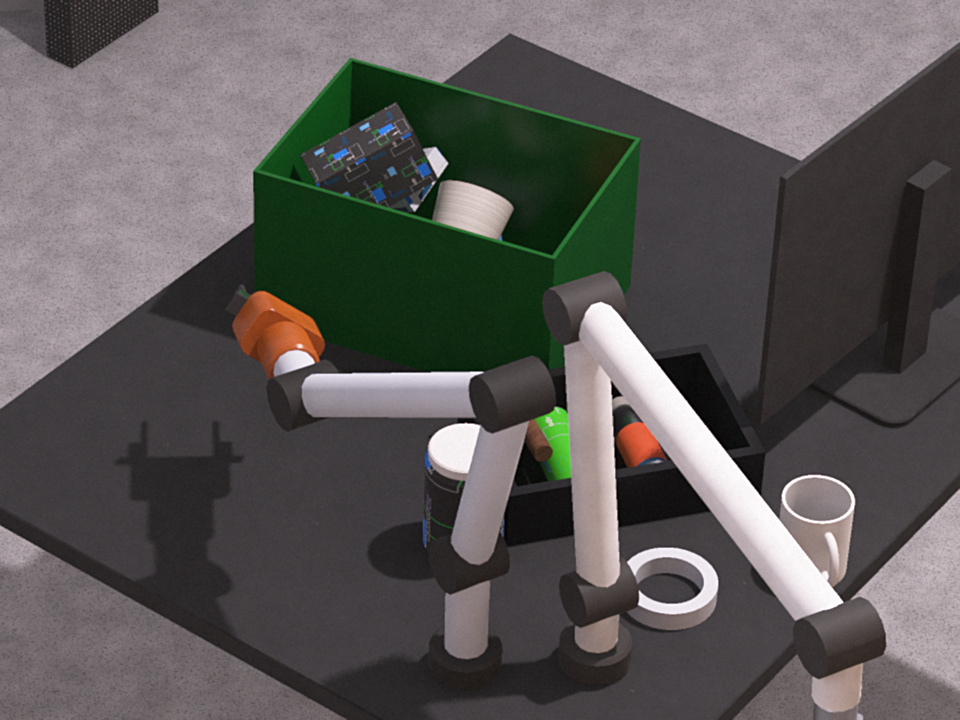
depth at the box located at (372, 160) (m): 4.1
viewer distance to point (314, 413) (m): 3.7
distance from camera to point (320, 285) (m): 4.2
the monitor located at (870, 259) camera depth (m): 4.0
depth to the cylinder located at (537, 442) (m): 4.0
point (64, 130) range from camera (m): 5.8
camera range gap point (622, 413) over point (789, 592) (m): 0.8
